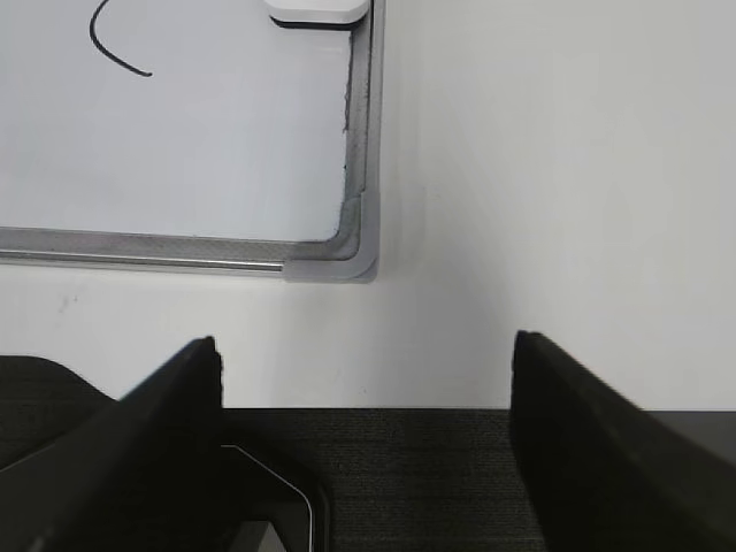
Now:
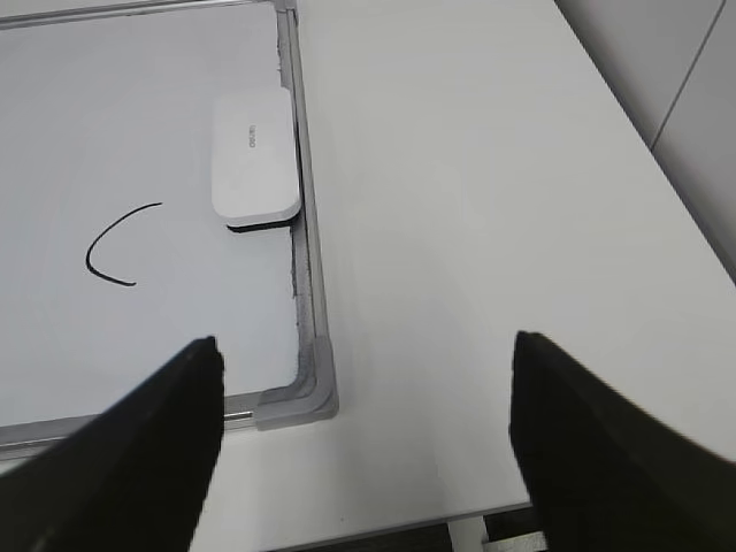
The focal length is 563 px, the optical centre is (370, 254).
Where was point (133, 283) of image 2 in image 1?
[149, 73]
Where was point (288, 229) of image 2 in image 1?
[347, 35]
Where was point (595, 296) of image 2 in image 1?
[705, 194]
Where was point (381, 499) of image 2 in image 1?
[409, 380]
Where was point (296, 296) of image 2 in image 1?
[347, 130]
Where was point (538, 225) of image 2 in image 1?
[663, 87]
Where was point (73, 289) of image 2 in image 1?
[75, 67]
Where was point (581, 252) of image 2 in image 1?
[705, 133]
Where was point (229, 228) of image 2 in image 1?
[273, 20]
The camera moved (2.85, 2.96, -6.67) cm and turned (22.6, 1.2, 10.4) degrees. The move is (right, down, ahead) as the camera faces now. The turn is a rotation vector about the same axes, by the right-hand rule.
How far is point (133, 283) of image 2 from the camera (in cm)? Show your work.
Same point in image 1: (149, 73)
Lens distortion: small
Corrected for the turn = (149, 73) rotated by (-22.6, -1.2, -10.4) degrees = (134, 342)
Shift in y = 342 - 283 = 59 px
Pixels from centre = 342 - 254 = 88 px
Depth = (focal length · move down - pixels from centre · move ahead) / shift = (563 · 2.96 - 88 · (-6.67)) / 59 = (1666.48 - (-586.96)) / 59 = 2253.44 / 59 = 38.2 cm
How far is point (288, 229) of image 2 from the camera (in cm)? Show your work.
Same point in image 1: (347, 35)
Lens distortion: small
Corrected for the turn = (347, 35) rotated by (-22.6, -1.2, -10.4) degrees = (320, 274)
Shift in y = 274 - 229 = 45 px
Pixels from centre = 274 - 254 = 20 px
Depth = (focal length · move down - pixels from centre · move ahead) / shift = (563 · 2.96 - 20 · (-6.67)) / 45 = (1666.48 - (-133.4)) / 45 = 1799.88 / 45 = 40.0 cm
